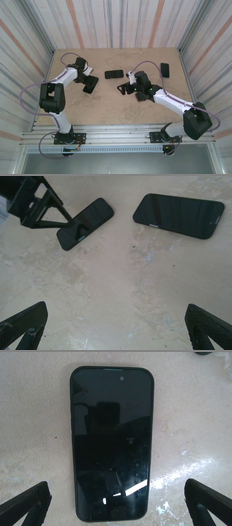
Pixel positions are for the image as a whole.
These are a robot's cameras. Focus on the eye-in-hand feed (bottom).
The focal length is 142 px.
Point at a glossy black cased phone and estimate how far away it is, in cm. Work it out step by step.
Location: (112, 442)
Opposite edges: (72, 444), (151, 444)
Span in pixels = 151 - 72 = 79 px
Physical span: about 7.6 cm
Distance = focal length * physical span / span in pixels = 142 * 7.6 / 79 = 13.7 cm
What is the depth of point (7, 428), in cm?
13.1
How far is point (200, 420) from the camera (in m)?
0.146
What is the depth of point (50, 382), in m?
0.128
